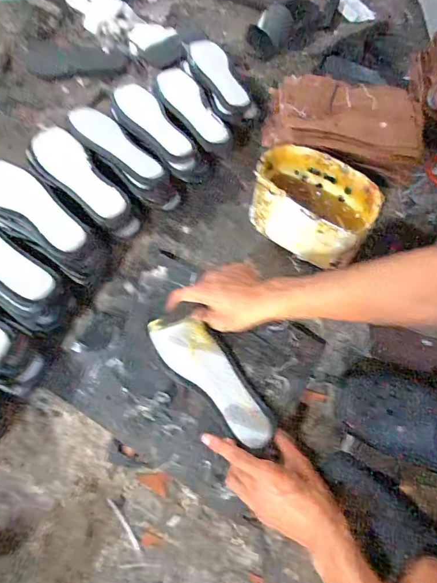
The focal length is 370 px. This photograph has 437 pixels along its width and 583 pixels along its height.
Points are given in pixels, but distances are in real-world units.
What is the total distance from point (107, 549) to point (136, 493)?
0.210 ft

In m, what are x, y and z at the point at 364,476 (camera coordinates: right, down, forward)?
(0.184, 0.232, 0.479)

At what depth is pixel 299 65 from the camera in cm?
94.3

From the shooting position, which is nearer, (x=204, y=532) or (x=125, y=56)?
(x=204, y=532)

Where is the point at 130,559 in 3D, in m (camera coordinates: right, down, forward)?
(-0.105, 0.320, 0.468)

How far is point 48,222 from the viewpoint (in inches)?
22.67

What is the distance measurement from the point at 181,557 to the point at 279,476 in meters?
0.169

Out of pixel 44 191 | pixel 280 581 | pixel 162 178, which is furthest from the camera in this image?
pixel 162 178

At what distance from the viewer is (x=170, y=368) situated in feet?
1.773

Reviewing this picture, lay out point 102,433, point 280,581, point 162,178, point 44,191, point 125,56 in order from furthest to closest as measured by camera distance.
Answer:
point 125,56 > point 162,178 > point 44,191 > point 102,433 > point 280,581

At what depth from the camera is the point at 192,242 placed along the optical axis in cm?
66.3

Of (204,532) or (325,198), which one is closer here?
(204,532)

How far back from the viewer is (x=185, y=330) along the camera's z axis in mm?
557

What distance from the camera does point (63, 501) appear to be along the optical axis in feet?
1.625

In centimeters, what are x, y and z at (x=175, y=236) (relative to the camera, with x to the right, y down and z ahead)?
(-7.6, -9.9, 66.1)

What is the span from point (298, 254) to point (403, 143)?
30.6cm

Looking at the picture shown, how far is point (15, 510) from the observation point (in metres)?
0.488

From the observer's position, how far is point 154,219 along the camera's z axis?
657 mm

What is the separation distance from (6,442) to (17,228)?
1.008ft

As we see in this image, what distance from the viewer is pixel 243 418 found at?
51.5 cm

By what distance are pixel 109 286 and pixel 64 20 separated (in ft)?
2.661

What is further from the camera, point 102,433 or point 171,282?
point 171,282

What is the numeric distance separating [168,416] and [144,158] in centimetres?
42.8
